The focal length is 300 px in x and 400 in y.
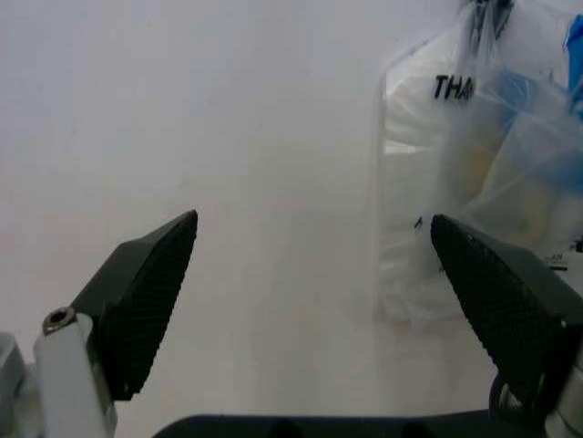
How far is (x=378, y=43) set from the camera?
0.429 meters

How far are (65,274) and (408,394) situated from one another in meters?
0.613

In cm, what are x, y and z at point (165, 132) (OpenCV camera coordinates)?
(-18.7, -10.0, 44.0)

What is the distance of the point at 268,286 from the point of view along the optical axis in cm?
49.2

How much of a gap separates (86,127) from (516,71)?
63.3cm

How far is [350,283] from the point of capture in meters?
0.496

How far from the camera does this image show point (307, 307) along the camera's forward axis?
1.645 feet

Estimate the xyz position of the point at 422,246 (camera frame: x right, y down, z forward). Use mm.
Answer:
(204, 29, 455)

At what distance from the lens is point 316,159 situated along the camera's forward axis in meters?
0.456

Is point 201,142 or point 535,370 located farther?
point 201,142

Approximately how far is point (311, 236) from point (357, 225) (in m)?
0.076

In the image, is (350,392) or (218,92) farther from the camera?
(350,392)

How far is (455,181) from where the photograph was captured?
0.437 m

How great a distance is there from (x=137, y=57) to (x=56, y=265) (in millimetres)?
285

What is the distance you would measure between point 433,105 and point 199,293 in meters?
0.419

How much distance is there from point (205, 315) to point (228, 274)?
0.069m

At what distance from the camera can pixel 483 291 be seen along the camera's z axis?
9.2 centimetres

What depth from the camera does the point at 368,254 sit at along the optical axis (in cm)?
48.7

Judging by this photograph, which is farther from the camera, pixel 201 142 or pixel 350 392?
pixel 350 392

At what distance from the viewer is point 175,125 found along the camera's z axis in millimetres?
438

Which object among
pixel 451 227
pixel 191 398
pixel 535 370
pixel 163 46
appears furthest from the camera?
pixel 191 398

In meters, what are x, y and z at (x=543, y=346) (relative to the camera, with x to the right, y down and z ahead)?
(0.062, 0.023, 0.072)

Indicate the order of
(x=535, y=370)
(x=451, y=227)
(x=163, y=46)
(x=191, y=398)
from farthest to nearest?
(x=191, y=398)
(x=163, y=46)
(x=451, y=227)
(x=535, y=370)
